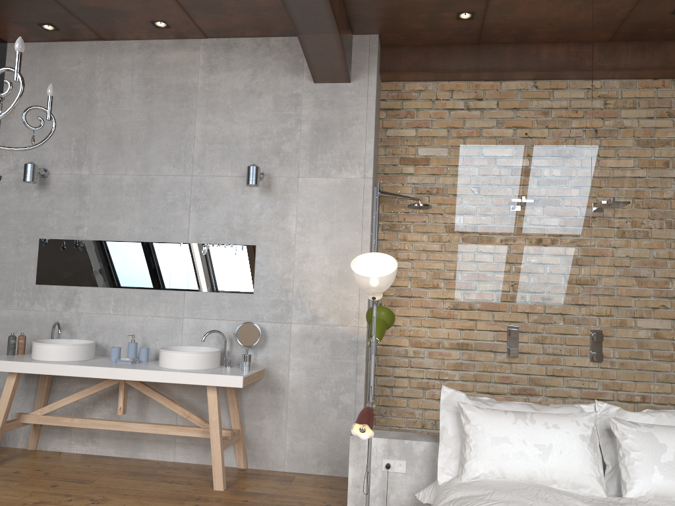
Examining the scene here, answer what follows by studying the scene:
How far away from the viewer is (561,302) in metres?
3.58

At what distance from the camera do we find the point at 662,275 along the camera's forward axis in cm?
351

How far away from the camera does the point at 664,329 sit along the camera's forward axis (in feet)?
11.4

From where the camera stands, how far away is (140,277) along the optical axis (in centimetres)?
465

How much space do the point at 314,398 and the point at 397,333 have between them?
3.44 feet

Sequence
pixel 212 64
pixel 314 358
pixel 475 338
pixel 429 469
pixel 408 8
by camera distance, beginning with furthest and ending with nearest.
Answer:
1. pixel 212 64
2. pixel 314 358
3. pixel 408 8
4. pixel 475 338
5. pixel 429 469

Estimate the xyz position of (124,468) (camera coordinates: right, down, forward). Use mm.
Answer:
(-1564, 1578, 4286)

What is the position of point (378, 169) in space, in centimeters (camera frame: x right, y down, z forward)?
(27, -54, 381)

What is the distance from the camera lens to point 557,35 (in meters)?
3.71

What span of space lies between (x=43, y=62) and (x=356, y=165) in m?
2.83

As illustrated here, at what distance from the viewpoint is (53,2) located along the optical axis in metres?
4.25

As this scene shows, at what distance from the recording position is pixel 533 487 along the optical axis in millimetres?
2819

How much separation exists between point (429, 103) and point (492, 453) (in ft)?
7.11

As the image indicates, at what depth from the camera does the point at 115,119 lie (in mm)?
4797

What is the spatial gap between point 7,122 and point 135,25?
56.6 inches

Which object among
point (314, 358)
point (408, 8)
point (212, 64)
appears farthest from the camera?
point (212, 64)

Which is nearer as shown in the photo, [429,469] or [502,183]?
[429,469]

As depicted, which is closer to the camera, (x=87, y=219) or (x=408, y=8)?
(x=408, y=8)

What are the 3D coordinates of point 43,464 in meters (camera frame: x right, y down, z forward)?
(-2.16, 1.55, 4.30)

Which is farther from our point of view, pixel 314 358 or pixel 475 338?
pixel 314 358

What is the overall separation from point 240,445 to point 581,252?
2775 mm

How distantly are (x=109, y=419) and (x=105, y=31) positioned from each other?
3089mm

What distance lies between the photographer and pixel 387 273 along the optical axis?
11.0 ft
